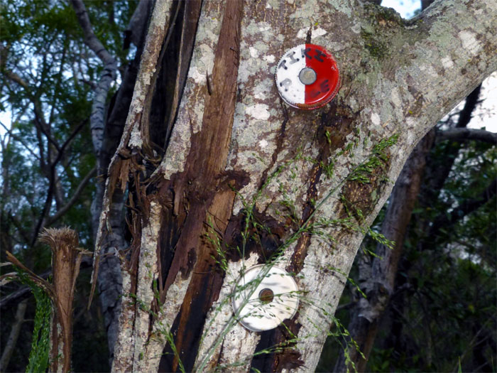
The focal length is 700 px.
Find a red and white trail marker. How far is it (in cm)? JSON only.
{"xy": [307, 77], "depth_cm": 74.8}
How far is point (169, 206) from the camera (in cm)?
74.1
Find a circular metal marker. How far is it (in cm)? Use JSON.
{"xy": [264, 298], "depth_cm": 71.9}
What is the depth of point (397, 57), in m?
0.77
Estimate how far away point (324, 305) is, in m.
0.74
